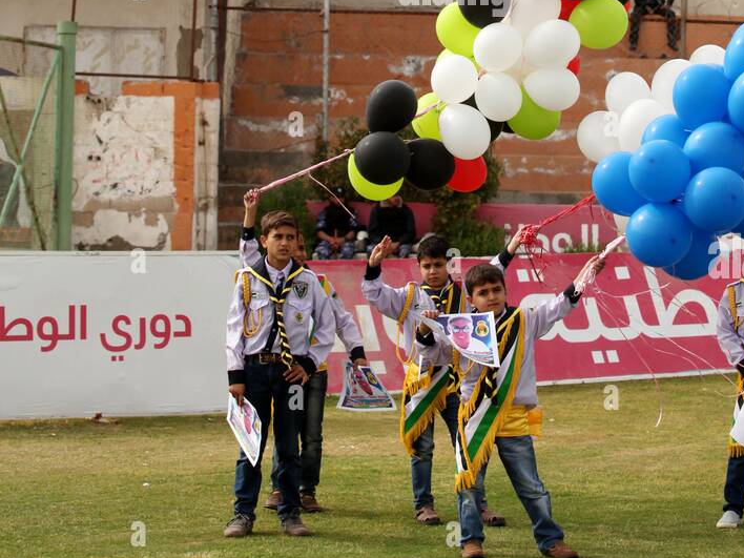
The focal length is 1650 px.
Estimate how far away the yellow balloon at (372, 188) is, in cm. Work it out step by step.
Endpoints: (347, 161), (399, 190)
Physical size ≈ 36.5 cm
Size in pixels = √((399 − 347)² + (190 − 161)²) = 60 px
Depth = focal length × physical size / size in pixels = 1650 × 36.5 / 60 = 1003.8 cm
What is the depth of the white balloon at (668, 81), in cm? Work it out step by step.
Endpoints: (682, 59), (665, 111)
Physical size ≈ 32.8 cm
Size in pixels = √((682 − 665)² + (111 − 59)²) = 55 px
Depth = focal length × physical size / size in pixels = 1650 × 32.8 / 55 = 984.0 cm
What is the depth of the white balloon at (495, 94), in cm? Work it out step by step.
Endpoints: (498, 73), (498, 123)
Physical size ≈ 30.1 cm
Size in pixels = 123 − 73 = 50 px
Depth = focal length × physical size / size in pixels = 1650 × 30.1 / 50 = 993.3 cm
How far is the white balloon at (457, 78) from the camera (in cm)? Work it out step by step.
Endpoints: (447, 51), (447, 105)
Physical size ≈ 33.3 cm
Size in pixels = 105 − 51 = 54 px
Depth = focal length × physical size / size in pixels = 1650 × 33.3 / 54 = 1017.5 cm
